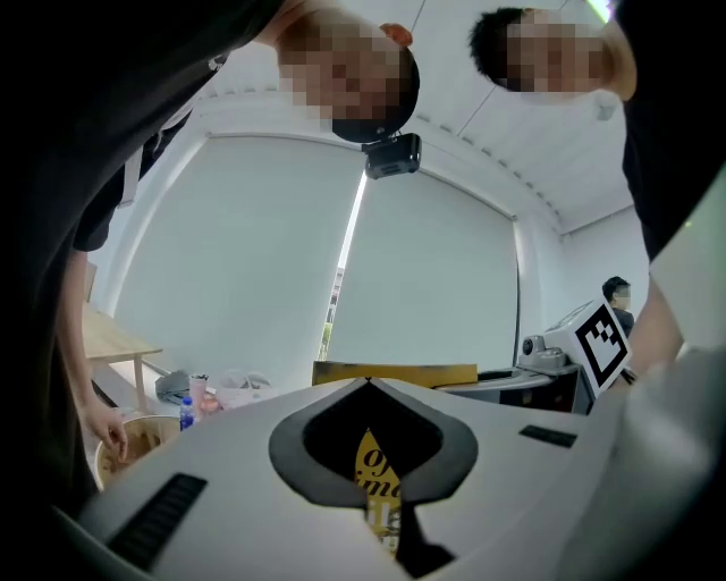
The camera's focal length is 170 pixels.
Report the depth value at the surface at (264, 330). Give it in centimetres.
=> 93.0 centimeters
Report the depth value at the surface at (364, 333). Give it in centimetres.
=> 102.4 centimeters
Report the depth value at the surface at (297, 187). Give it in centimetres.
=> 110.3 centimeters
Report the depth value at the surface at (473, 274). Give it in centimetres.
=> 128.0 centimeters
Report the depth value at the surface at (483, 205). Give it in centimetres.
=> 146.8 centimeters
Report the depth value at the surface at (521, 253). Give it in centimetres.
=> 143.3 centimeters
Range to the surface at (276, 227) (centimetres)?
=> 103.1 centimeters
How long would a straight line from the surface at (297, 187) to the surface at (364, 333) be (centimetres)?
=> 113.8 centimeters
